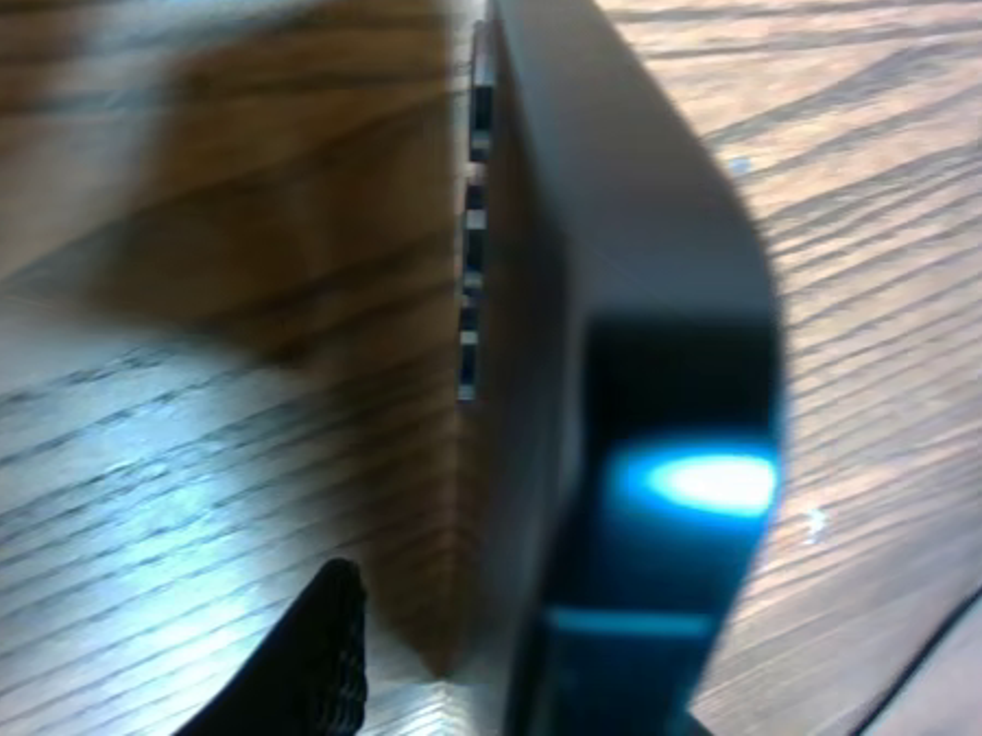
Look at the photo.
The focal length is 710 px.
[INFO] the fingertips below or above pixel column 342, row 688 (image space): Above.
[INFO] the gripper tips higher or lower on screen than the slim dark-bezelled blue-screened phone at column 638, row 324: Lower.
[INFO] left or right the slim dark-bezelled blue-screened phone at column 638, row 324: Right.
